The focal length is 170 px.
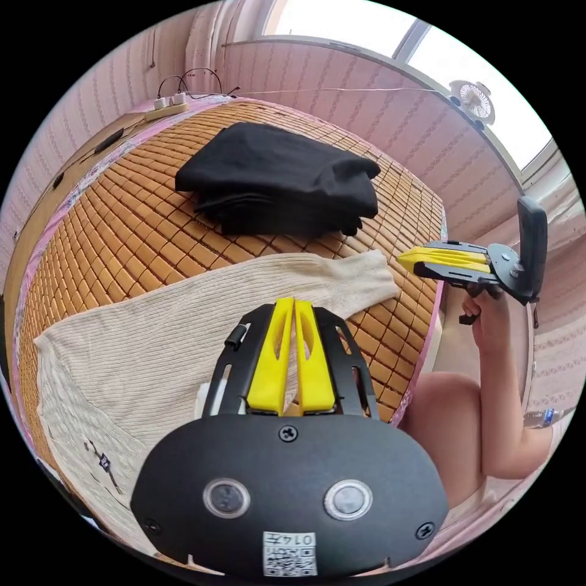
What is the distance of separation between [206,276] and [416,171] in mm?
1316

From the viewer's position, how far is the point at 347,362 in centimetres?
7.6

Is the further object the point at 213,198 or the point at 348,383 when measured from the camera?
the point at 213,198

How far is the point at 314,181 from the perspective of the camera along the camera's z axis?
21.9cm

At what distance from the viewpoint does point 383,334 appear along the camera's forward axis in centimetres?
25.4

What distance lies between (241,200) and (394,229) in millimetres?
314

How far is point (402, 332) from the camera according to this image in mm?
262

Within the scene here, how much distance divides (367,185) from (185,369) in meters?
0.386

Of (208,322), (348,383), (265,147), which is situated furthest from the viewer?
(265,147)

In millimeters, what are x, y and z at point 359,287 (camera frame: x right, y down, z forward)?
(100, -19, 257)

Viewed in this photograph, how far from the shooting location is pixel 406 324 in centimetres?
26.8

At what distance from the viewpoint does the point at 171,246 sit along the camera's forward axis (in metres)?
0.224

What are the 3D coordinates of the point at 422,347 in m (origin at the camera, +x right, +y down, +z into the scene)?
(0.240, 0.090, 0.265)

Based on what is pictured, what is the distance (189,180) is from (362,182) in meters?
0.289

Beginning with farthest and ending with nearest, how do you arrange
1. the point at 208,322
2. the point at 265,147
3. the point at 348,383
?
the point at 265,147 → the point at 208,322 → the point at 348,383

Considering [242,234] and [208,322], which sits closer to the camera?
[208,322]

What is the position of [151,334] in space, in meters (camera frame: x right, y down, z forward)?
(-0.188, 0.046, 0.173)

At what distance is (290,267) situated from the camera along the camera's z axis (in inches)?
9.10

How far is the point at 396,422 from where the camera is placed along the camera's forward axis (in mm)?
231

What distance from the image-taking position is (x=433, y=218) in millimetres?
388

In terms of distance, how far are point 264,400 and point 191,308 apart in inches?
7.06

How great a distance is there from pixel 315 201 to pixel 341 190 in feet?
0.161

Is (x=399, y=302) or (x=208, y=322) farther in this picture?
(x=399, y=302)
